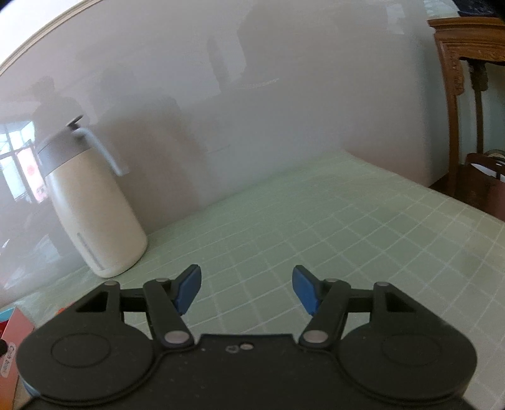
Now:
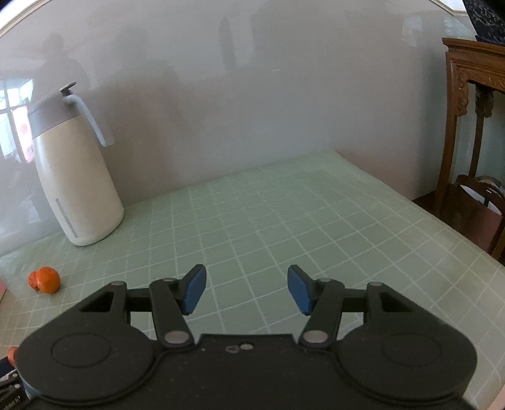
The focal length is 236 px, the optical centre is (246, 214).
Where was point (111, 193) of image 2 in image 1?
[132, 222]
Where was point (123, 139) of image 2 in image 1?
[137, 168]
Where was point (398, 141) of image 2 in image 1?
[404, 131]
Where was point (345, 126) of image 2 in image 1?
[351, 125]
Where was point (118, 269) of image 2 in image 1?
hidden
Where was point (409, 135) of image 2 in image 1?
[413, 123]
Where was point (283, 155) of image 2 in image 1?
[296, 162]
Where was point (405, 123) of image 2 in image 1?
[408, 112]
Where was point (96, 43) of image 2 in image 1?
[95, 76]
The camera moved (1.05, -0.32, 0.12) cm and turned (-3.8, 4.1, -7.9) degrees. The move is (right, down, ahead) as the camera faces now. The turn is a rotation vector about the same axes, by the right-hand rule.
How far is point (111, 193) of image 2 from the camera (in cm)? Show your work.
Match in image 1: (132, 222)
Lens distortion: too large to triangulate
Estimated depth ≈ 36.2 cm
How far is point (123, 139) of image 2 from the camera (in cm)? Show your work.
Match in image 1: (137, 168)
Lens distortion: too large to triangulate
Estimated depth ≈ 39.8 cm
